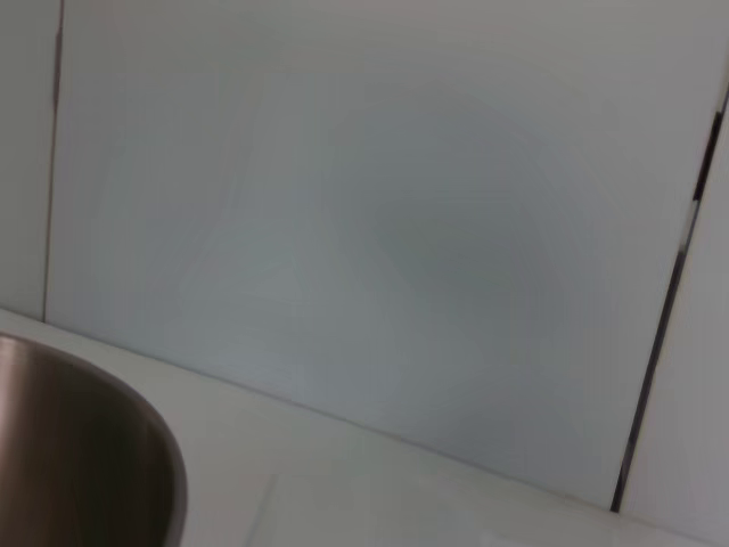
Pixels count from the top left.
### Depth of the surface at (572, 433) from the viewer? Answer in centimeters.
36.4

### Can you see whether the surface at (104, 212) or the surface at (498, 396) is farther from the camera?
surface at (104, 212)

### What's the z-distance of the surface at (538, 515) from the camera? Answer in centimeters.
34.8

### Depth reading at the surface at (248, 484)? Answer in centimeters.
33.2

